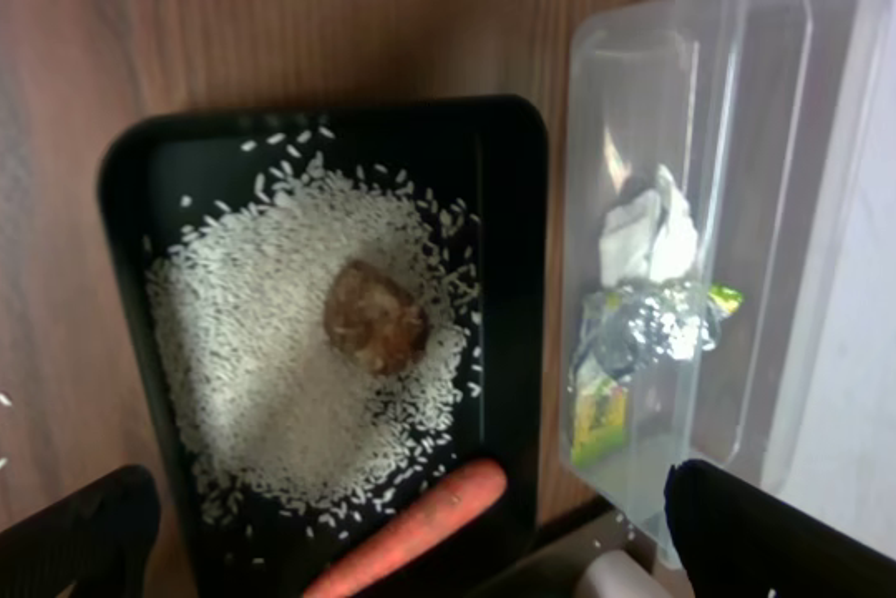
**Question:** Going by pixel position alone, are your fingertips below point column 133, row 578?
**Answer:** no

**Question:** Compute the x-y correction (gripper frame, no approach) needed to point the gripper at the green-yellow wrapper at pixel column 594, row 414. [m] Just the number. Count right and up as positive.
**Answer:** 0.123, -0.158

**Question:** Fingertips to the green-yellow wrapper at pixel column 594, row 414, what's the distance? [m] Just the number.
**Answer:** 0.301

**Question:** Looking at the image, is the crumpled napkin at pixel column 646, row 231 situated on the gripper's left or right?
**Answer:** right

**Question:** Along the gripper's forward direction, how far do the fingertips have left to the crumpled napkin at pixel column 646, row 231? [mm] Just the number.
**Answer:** 253

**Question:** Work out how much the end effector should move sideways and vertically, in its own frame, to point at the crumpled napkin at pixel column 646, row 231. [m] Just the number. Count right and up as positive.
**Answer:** 0.146, -0.038

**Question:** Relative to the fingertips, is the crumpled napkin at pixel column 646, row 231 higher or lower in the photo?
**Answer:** higher

